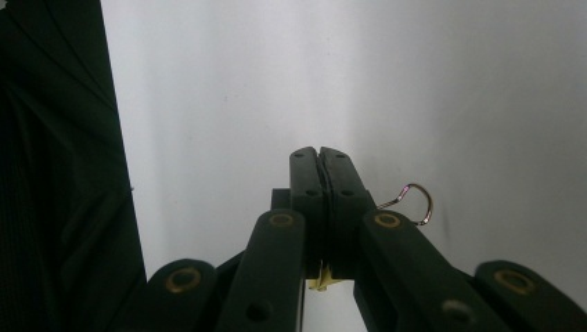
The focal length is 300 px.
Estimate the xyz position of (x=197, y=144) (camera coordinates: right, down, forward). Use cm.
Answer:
(-5.4, -1.2, 16.9)

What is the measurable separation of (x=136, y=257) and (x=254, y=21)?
0.217 metres

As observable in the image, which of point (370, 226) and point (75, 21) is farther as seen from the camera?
point (75, 21)

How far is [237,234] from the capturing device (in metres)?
0.165

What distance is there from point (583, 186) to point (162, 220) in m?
0.207

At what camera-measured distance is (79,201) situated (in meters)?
0.244

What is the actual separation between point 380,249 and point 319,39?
0.121 m

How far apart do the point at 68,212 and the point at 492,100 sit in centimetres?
30.0

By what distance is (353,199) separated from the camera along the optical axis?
8.3cm

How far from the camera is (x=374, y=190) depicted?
14.8 cm

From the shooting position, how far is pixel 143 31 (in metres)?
0.176

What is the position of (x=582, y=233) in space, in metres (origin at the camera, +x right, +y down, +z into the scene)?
(0.125, 0.029, 0.129)

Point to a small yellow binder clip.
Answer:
(320, 280)

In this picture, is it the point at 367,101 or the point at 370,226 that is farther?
the point at 367,101

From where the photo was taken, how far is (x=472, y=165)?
138mm

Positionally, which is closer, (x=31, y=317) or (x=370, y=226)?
(x=370, y=226)

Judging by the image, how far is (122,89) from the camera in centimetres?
18.0

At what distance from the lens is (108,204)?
24.8 cm
